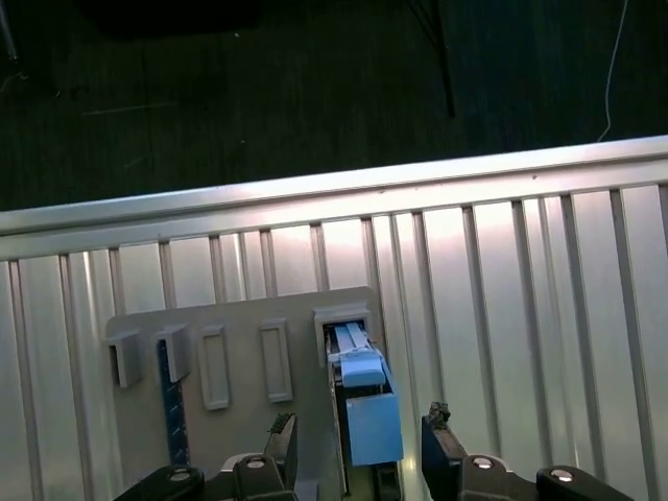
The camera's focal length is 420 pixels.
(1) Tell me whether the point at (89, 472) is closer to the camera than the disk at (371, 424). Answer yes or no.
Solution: no
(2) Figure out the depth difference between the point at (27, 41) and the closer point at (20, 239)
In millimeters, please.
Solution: 799
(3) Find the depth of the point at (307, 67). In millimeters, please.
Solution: 1133
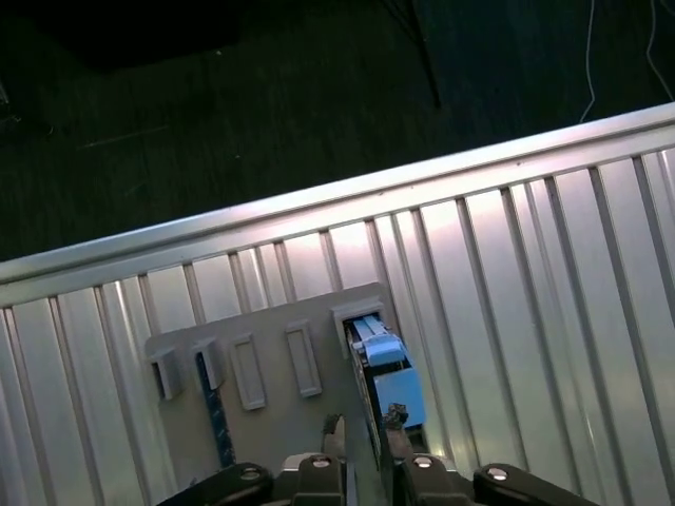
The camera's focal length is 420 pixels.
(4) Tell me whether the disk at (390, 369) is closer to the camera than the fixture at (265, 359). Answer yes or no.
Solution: yes
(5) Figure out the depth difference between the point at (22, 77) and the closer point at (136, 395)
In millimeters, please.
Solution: 799
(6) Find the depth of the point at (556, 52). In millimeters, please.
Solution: 1209
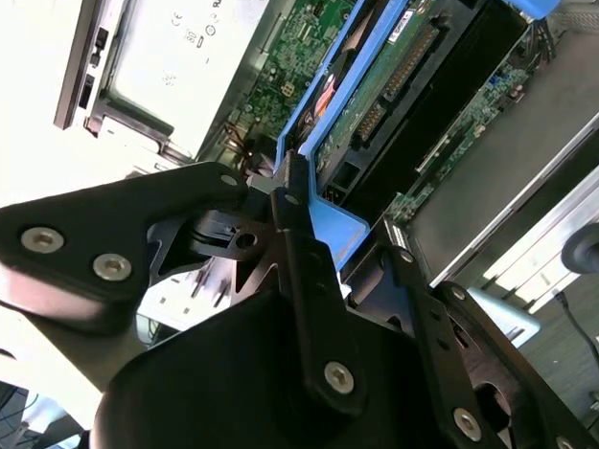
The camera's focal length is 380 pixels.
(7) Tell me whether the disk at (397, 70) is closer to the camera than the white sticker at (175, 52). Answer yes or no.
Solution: yes
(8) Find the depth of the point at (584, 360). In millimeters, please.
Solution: 1818
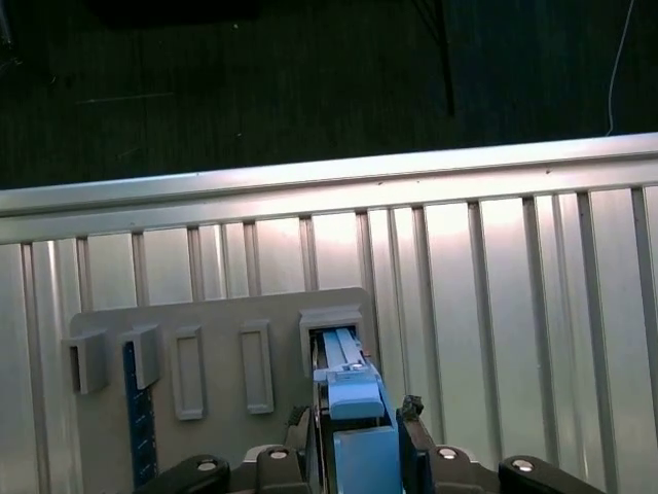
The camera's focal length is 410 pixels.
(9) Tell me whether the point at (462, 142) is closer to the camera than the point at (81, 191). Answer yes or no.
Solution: no
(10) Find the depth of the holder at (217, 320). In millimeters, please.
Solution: 275
